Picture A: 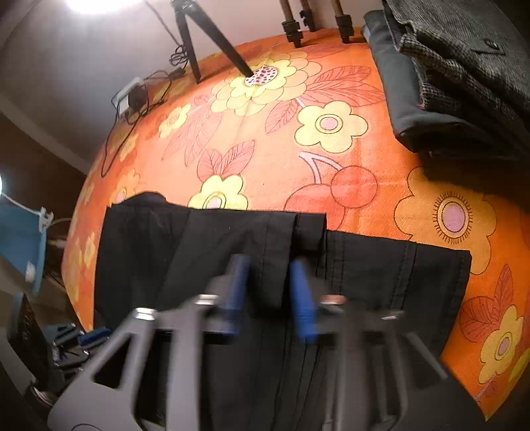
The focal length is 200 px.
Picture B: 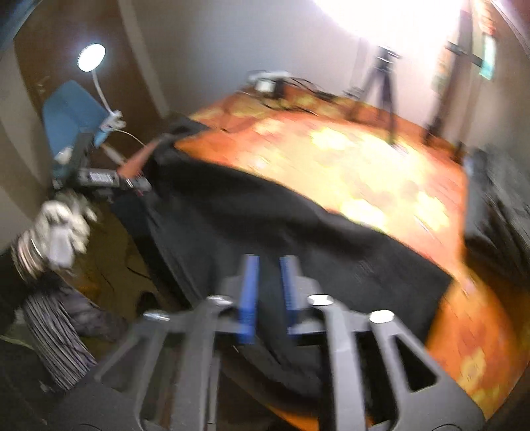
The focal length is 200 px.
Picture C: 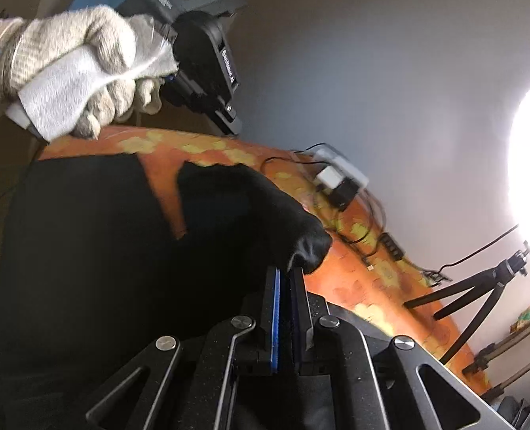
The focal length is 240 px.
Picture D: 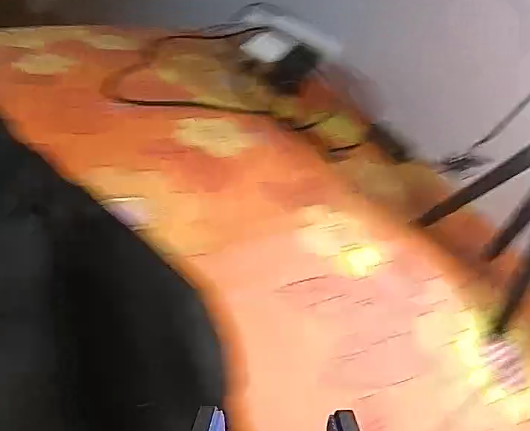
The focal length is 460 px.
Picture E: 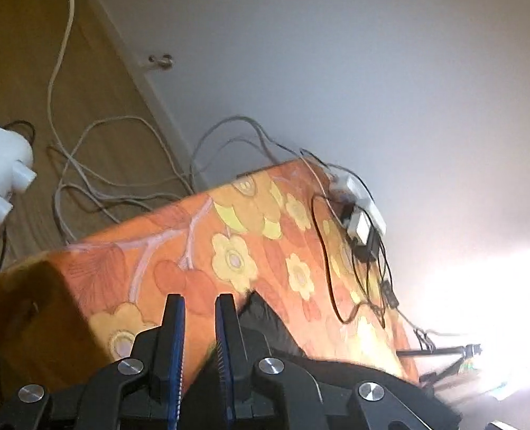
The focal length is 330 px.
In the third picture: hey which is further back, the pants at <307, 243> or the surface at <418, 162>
the surface at <418, 162>
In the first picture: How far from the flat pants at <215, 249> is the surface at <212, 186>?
8.2 cm
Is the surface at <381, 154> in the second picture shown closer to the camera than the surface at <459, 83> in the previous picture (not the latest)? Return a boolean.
true
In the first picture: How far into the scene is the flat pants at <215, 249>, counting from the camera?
13.2 cm
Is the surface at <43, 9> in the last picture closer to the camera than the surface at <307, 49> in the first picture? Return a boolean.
false
